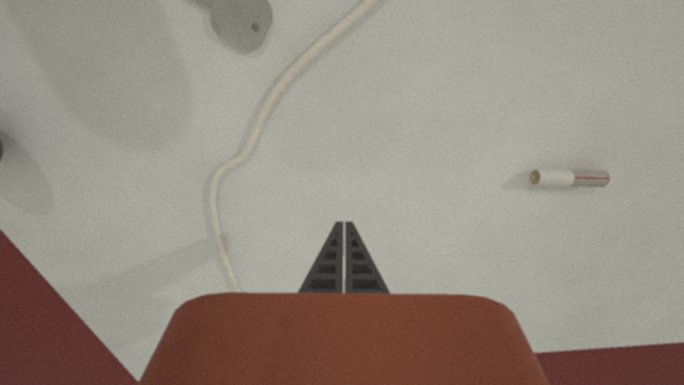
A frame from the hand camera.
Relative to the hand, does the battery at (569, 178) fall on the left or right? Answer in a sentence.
Compared with the jaws, the battery at (569, 178) is off to the right.
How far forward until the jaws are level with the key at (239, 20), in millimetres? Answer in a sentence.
The fingertips would draw even with the key at (239, 20) after a forward move of 45 millimetres.
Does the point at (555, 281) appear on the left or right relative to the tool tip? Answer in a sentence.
With the gripper as reference, the point at (555, 281) sits to the right.
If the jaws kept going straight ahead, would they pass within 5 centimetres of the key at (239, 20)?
no
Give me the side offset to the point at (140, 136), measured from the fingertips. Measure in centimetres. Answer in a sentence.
Seen from the wrist camera, the point at (140, 136) is offset from the fingertips by 12.1 centimetres to the left.
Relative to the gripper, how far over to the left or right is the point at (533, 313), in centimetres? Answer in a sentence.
The left/right displacement of the point at (533, 313) relative to the tool tip is 17.0 centimetres to the right.
